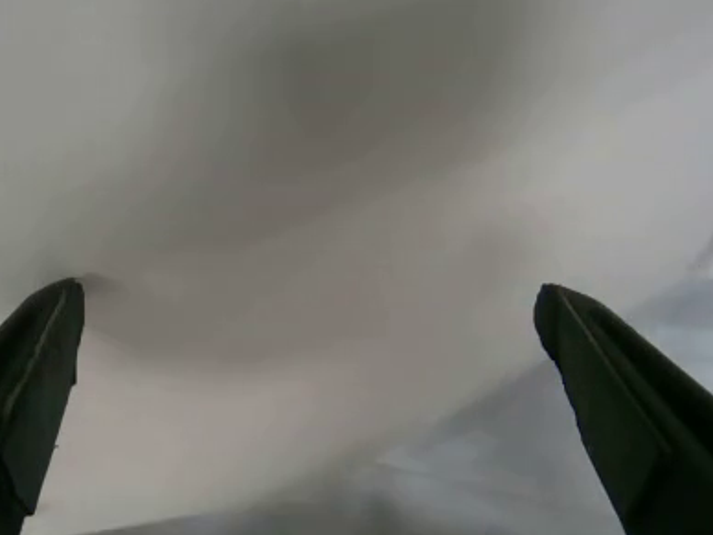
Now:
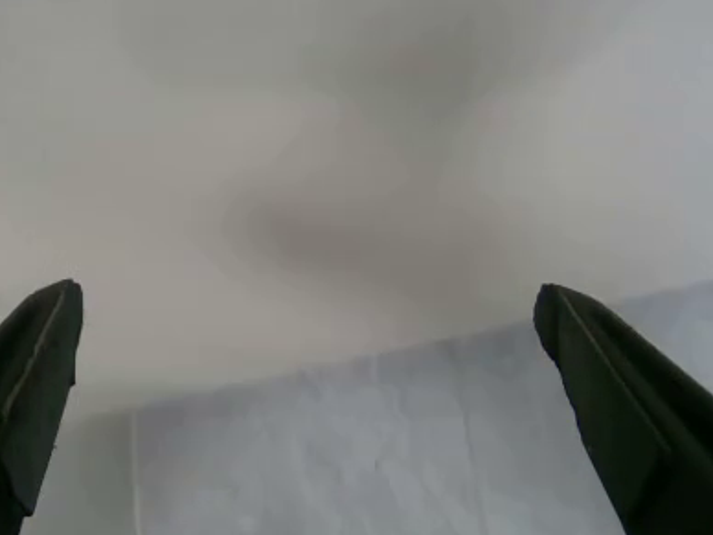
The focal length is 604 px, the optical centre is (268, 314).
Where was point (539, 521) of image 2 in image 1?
[429, 431]
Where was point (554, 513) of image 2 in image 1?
[444, 428]
